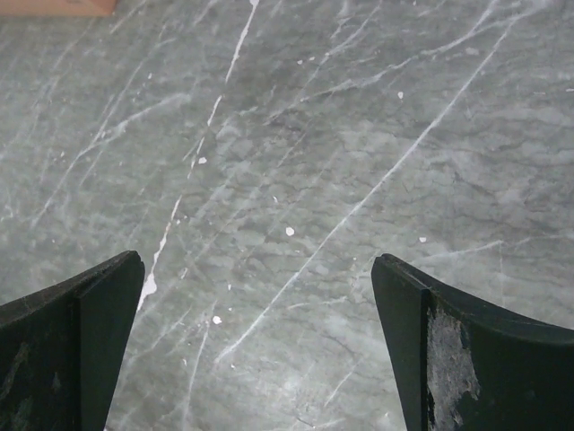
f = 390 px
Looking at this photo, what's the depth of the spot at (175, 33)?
40.1 cm.
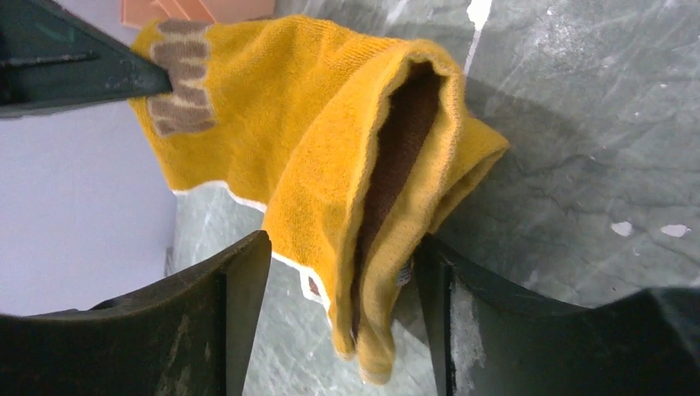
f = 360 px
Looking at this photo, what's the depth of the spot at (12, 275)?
53.5 cm.
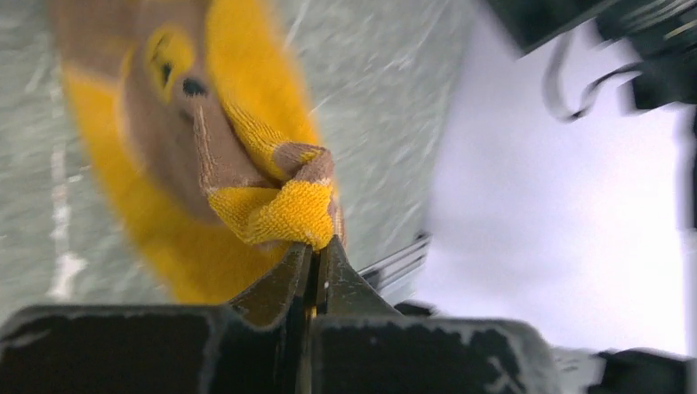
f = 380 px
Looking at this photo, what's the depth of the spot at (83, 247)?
26.2 cm.
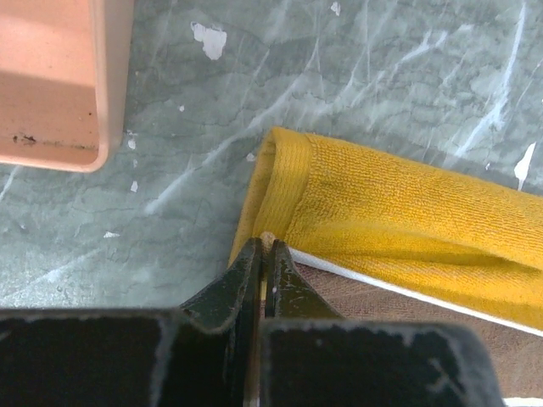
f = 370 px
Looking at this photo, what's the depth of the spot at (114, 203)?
14.0 cm.
